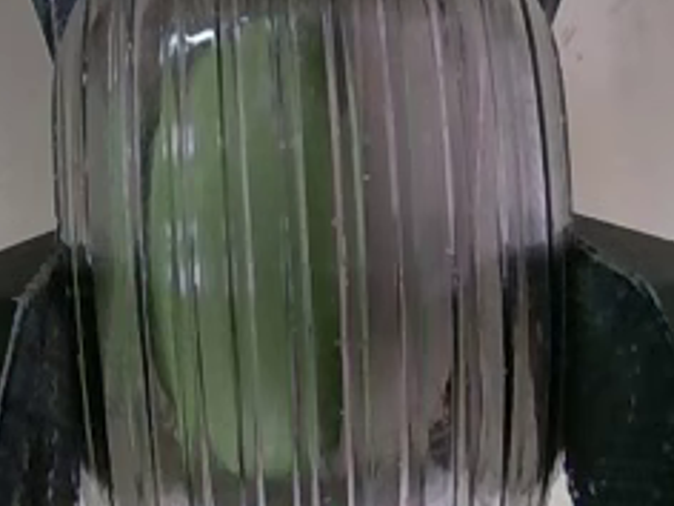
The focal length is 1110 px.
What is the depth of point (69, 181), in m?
0.095
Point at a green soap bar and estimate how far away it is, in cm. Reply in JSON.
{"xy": [241, 158], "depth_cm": 8.5}
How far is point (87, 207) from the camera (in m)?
0.093
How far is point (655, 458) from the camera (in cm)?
7.3
